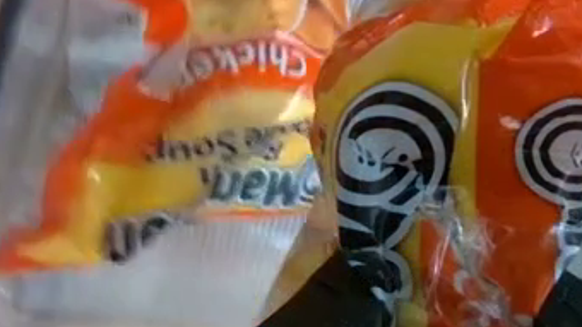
### Verify: pixel (392, 168) has smaller depth from the camera than pixel (185, 59). Answer yes or no.
Yes

### distance camera the orange packet seen at (466, 165)
It's about 68 millimetres away.

### Estimate how far pixel (4, 194) lies from the orange packet seen at (466, 165) in the physical scene.
About 174 millimetres, straight-line.

### How far off is pixel (579, 219) from whoever took this picture?
It's 67 millimetres away.

### Is pixel (380, 271) more than 100 millimetres from where the picture was taken? Answer yes or no.
No

### How far does the camera sit from pixel (4, 194)?
Roughly 200 millimetres.

### What distance separates pixel (81, 286) from the camera?
Pixel (81, 286) sits about 212 millimetres away.

### camera to pixel (262, 264) distance pls
The depth is 239 millimetres.

